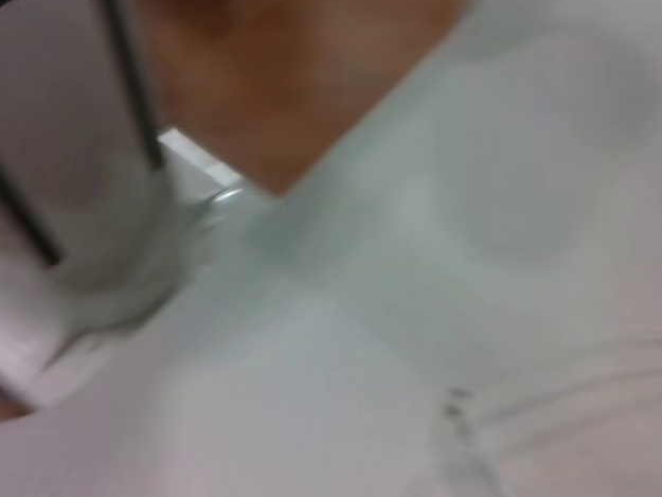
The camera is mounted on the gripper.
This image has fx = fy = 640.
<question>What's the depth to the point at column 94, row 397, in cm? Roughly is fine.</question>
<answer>25 centimetres.</answer>
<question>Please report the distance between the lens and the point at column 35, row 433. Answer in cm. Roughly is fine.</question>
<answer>24 centimetres.</answer>
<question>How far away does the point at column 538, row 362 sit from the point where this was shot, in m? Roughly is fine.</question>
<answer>0.28 metres.</answer>
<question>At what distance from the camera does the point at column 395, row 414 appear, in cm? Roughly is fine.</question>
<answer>26 centimetres.</answer>
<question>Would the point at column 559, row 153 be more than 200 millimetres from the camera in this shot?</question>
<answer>Yes.</answer>
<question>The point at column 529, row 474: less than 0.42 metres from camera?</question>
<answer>Yes.</answer>
